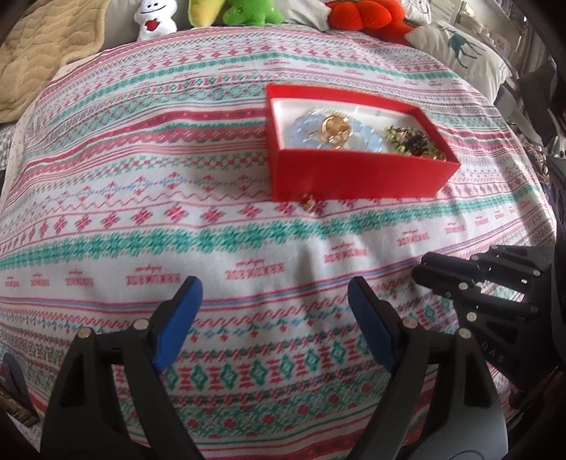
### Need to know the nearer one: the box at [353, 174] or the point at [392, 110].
The box at [353, 174]

